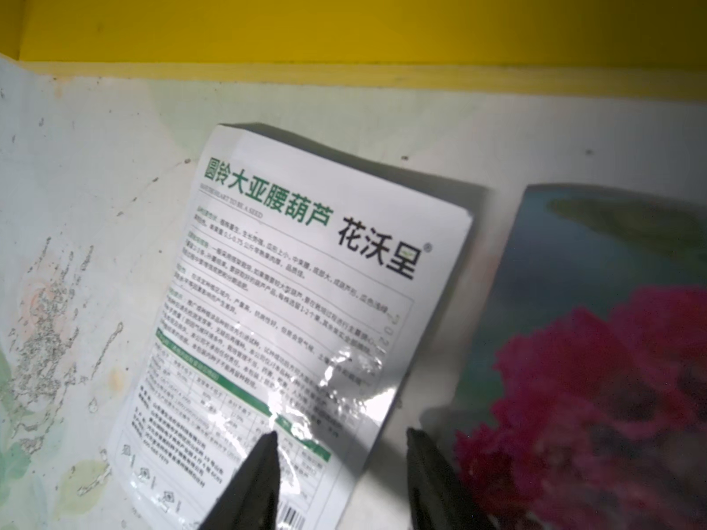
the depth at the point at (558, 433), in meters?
I'd say 0.082 meters.

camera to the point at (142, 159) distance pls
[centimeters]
Estimated at 14.2 centimeters.

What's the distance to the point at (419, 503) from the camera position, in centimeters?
That's 7.0 centimeters.

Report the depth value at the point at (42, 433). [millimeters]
171 millimeters, roughly.

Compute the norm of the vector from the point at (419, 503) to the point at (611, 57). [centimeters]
About 10.8 centimeters apart.

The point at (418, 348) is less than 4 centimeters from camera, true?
No

